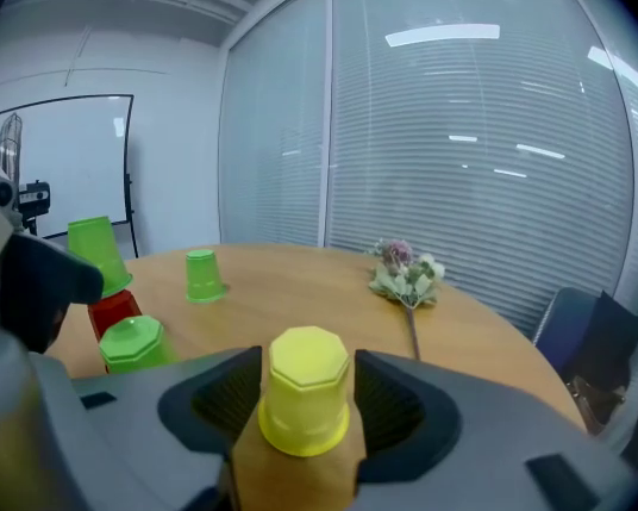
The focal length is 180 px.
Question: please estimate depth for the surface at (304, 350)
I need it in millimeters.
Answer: 98 mm

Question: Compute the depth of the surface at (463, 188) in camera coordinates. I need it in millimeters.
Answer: 436 mm

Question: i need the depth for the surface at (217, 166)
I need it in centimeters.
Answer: 129.1 cm

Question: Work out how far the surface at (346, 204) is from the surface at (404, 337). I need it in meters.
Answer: 0.559 m

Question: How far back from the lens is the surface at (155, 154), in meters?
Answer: 0.981 m

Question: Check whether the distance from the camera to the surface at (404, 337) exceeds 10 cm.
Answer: yes

